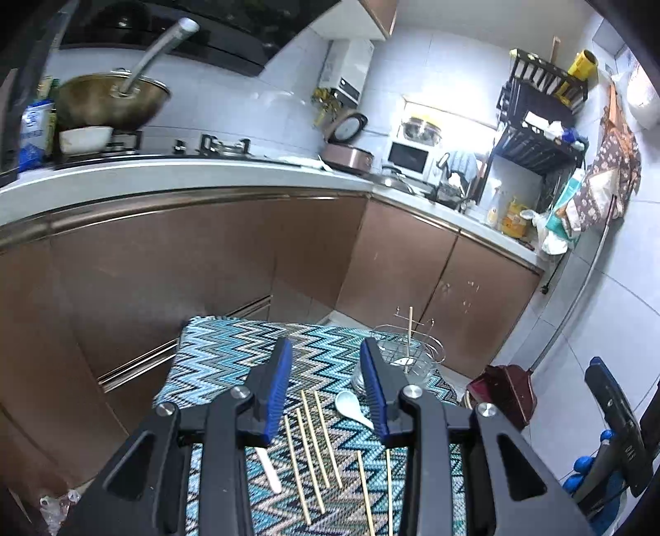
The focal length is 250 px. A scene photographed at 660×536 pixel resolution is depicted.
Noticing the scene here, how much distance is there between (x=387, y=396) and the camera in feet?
0.262

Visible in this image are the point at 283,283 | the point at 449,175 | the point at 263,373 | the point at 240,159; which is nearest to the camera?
the point at 263,373

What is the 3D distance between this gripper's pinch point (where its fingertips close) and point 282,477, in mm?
294

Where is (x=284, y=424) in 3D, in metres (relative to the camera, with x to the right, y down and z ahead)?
(-0.068, 0.238, 0.357)

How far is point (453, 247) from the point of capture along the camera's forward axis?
1.005 meters

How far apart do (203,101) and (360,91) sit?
1086 millimetres

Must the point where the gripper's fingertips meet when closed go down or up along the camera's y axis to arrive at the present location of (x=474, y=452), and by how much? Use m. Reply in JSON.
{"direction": "down", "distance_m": 0.021}

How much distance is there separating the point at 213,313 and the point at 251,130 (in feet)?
3.011

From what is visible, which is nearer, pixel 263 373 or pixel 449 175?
pixel 263 373

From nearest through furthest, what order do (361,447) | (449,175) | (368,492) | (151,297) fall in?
(368,492) < (361,447) < (151,297) < (449,175)

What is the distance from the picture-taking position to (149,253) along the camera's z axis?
0.357 meters

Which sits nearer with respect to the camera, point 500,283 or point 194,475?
point 194,475

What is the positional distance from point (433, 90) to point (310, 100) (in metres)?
0.842

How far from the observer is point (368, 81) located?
1401 mm

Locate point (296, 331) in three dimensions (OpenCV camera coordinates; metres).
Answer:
(-0.069, 0.124, 0.571)

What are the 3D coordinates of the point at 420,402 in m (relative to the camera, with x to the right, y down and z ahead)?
(0.032, 0.042, 0.074)

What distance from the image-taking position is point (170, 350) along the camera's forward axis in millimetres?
476

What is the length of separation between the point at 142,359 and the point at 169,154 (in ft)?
1.446

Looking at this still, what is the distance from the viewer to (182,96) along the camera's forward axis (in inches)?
25.73

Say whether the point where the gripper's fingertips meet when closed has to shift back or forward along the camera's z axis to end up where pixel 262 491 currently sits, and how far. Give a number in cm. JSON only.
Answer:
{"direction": "forward", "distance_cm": 11.4}

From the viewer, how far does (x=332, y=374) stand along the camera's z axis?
19.15 inches

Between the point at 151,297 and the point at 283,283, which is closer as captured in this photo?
the point at 151,297

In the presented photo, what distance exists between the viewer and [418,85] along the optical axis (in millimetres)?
1277

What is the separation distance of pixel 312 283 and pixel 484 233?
76.5 cm

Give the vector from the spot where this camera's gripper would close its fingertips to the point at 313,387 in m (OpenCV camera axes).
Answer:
(-0.025, 0.173, 0.317)

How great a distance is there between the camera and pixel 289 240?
0.741m

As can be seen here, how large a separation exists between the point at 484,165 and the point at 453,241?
69.4cm
